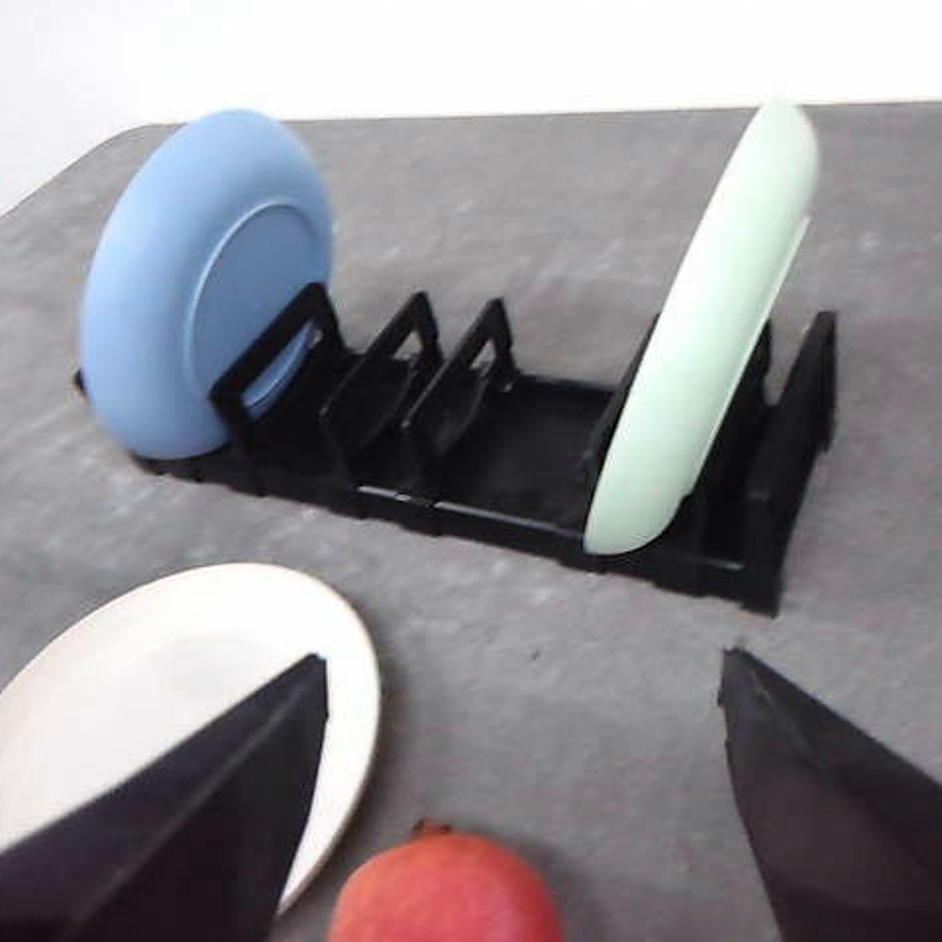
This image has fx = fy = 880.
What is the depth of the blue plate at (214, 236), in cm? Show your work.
Real size ~ 17.5 cm
Edges: (106, 425), (290, 132)
Size in pixels = sqrt((290 - 106)**2 + (425 - 132)**2) = 346 px
Distance = focal length * real size / size in pixels = 880 * 17.5 / 346 = 44.5 cm
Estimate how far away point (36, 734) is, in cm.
42.4
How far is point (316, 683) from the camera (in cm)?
11.6
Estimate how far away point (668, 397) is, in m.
0.28
